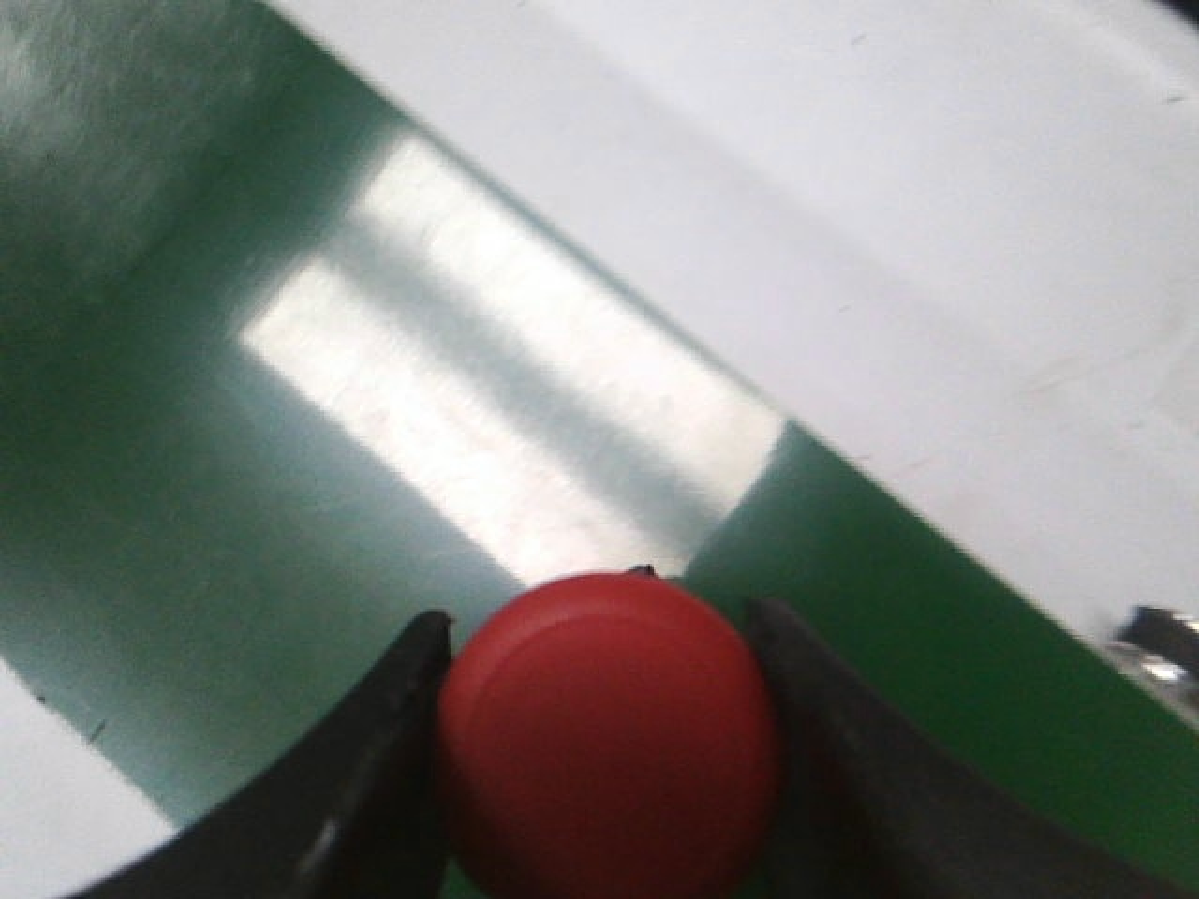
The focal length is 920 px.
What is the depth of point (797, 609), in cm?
19.7
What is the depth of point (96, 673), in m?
0.198
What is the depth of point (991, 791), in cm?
7.3
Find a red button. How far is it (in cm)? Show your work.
Location: (609, 753)
Edges: (439, 736), (776, 736)
Size in pixels = 776 - 439 = 337 px
Actual size ~ 3.4 cm
Distance from the camera = focal length * actual size / size in pixels = 920 * 3.4 / 337 = 9.3 cm
